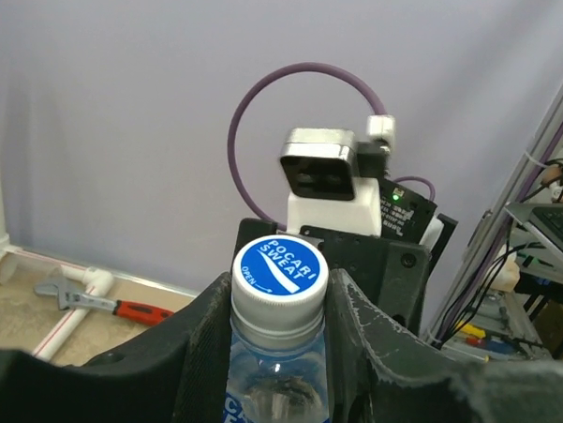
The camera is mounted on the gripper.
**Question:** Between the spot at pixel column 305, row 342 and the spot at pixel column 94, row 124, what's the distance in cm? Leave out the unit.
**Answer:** 68

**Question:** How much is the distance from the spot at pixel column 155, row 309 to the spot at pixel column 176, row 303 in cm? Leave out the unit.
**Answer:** 7

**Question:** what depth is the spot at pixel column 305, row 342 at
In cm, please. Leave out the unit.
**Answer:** 13

